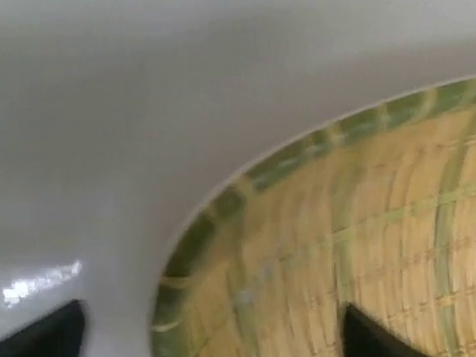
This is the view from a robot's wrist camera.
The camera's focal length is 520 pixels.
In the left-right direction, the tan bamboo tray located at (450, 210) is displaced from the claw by 3.5 in to the right.
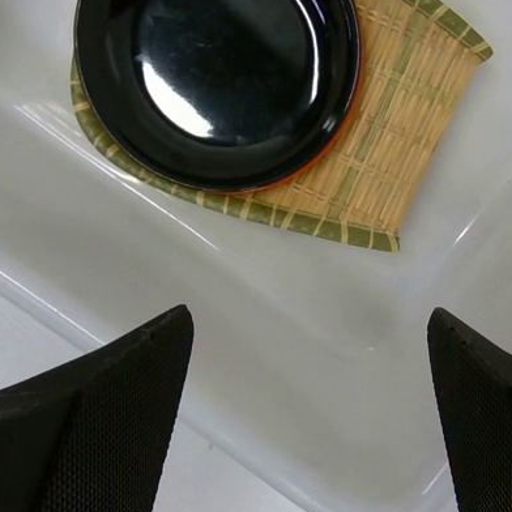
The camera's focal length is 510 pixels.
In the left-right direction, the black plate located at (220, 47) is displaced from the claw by 2.2 in to the left.
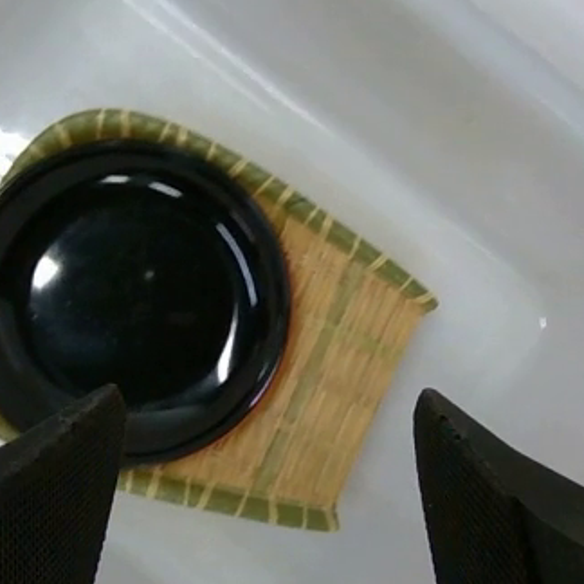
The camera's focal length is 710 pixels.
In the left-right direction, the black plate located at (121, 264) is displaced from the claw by 3.0 in to the left.
